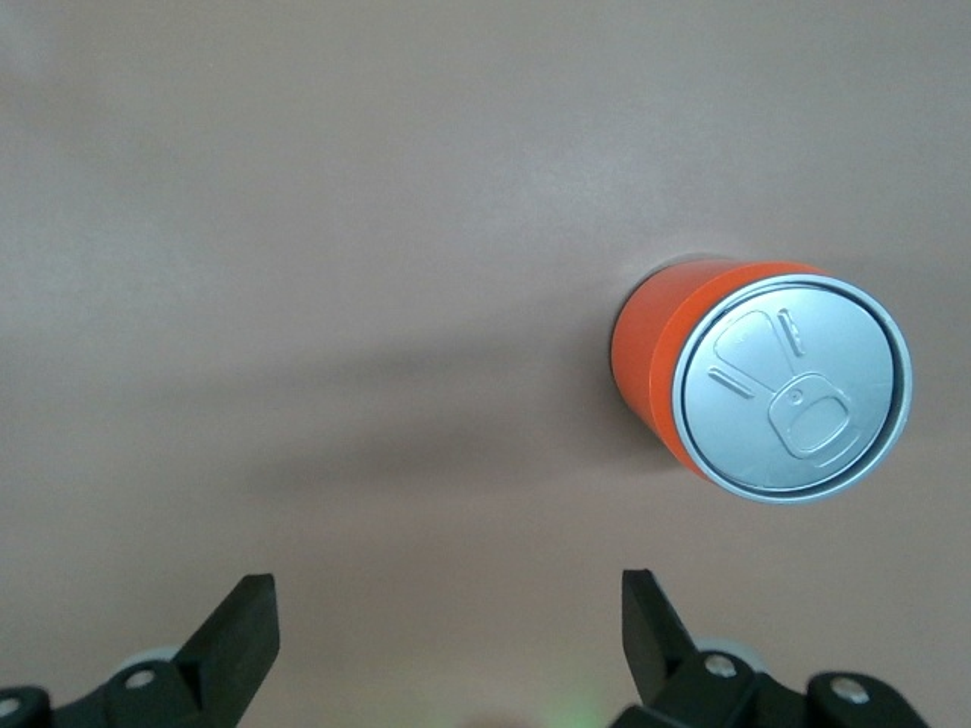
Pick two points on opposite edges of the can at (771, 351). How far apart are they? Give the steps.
True size ~ 16.3 cm
Opposite edges: (708, 478), (813, 268)
Size in the image = sqrt((813 - 708)**2 + (478 - 268)**2) = 235 px
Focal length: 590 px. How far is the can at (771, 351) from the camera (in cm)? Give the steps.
Depth = focal length * true size / size in the image = 590 * 16.3 / 235 = 40.9 cm
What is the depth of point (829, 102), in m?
0.550
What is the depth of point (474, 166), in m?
0.574
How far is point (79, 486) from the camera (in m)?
0.651
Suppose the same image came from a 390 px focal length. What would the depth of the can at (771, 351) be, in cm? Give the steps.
Depth = focal length * true size / size in the image = 390 * 16.3 / 235 = 27.1 cm
